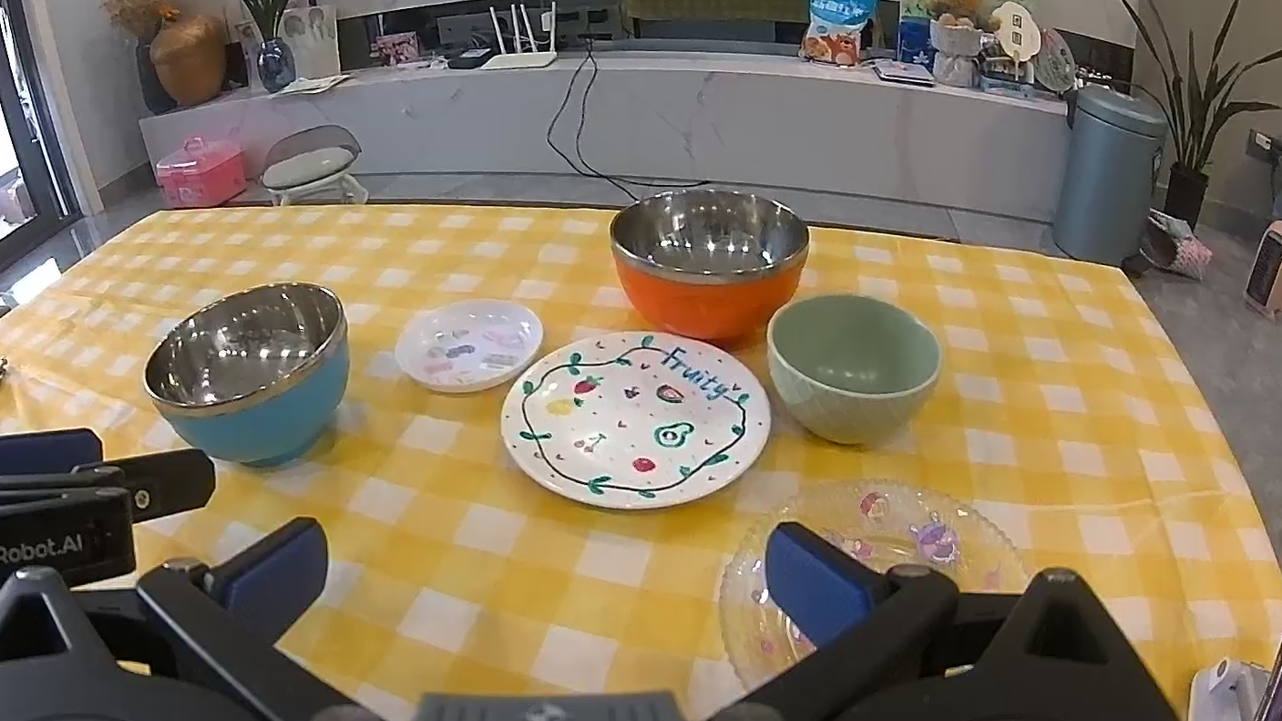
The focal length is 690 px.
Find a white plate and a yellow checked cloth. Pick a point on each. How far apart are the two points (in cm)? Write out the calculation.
White plate: at (622, 422), depth ≈ 36.6 cm
Yellow checked cloth: at (1068, 417), depth ≈ 32.6 cm
Offset across the image ≈ 27.5 cm
Depth offset = 36.6 - 32.6 = 4.0 cm
Straight-line distance = √(offset across the image² + depth offset²) = √(27.5² + 4.0²) = 27.8 cm
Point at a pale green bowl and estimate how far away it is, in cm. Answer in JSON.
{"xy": [856, 364], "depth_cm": 36.2}
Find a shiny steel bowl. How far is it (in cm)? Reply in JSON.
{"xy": [278, 396], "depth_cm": 32.4}
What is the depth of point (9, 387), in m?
0.483
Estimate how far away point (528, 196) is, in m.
1.715
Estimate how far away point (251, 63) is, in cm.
216.1
